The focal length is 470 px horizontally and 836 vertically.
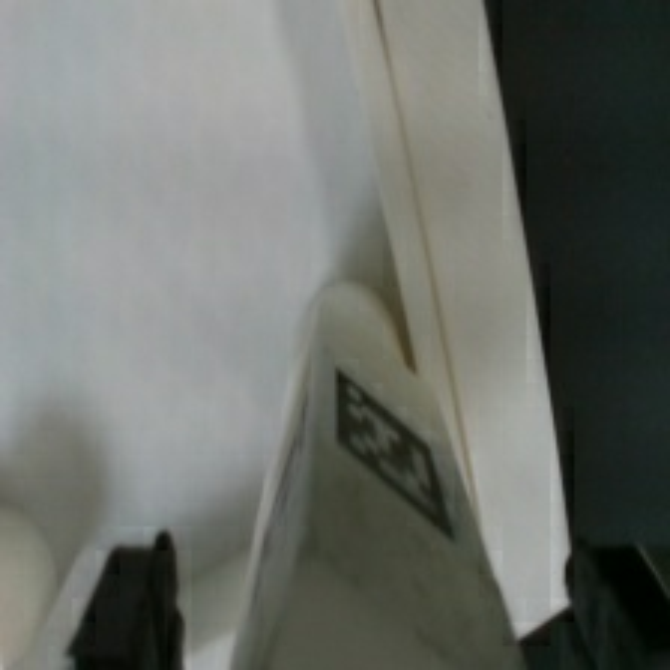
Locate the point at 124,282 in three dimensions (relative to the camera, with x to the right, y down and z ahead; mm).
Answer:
(-62, -8, 136)

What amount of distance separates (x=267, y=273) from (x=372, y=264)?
0.030m

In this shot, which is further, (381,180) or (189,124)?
(189,124)

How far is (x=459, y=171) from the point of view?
0.106 m

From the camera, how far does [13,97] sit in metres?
0.128

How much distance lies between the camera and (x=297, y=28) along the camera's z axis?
0.126 metres

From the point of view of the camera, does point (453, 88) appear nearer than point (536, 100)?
Yes

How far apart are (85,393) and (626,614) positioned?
0.138 meters

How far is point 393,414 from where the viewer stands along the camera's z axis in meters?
0.084

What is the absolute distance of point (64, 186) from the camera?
13.2 centimetres

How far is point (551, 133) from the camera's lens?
132 millimetres

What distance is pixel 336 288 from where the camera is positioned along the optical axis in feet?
0.437

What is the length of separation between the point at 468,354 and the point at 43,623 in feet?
0.435

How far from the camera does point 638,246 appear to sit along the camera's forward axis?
0.448 ft

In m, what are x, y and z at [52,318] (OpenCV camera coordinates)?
(-0.083, -0.002, 0.137)

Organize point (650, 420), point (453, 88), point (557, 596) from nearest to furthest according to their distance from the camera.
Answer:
point (453, 88), point (557, 596), point (650, 420)

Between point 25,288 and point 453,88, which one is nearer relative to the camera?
point 453,88

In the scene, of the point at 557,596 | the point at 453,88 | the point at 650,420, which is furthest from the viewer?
the point at 650,420

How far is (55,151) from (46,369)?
0.036 meters

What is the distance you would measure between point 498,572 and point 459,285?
44 millimetres

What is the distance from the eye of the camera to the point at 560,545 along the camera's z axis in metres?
0.121

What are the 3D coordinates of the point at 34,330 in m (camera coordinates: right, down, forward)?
(-0.089, 0.000, 0.138)

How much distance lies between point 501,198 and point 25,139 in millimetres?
125
